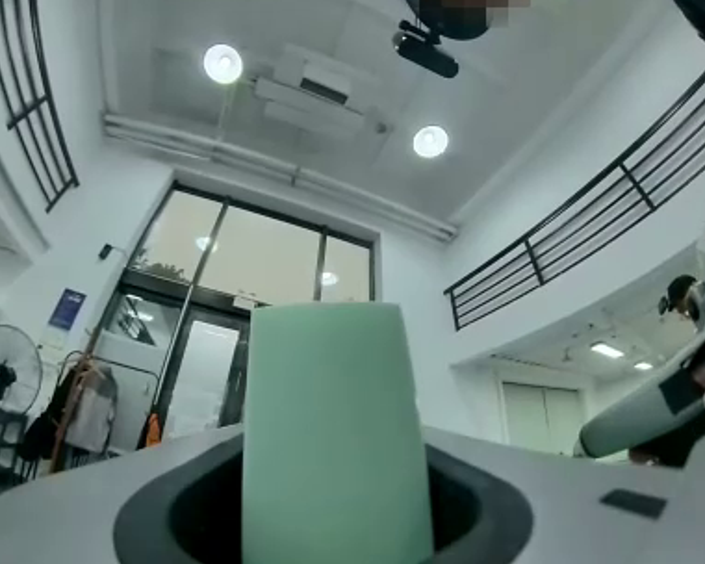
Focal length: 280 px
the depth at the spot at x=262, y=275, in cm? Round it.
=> 369
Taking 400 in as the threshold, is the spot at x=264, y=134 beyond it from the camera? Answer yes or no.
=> No.
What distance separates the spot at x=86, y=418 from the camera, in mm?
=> 1607
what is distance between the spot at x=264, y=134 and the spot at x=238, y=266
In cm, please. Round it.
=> 240
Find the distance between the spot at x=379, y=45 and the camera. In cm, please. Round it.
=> 308
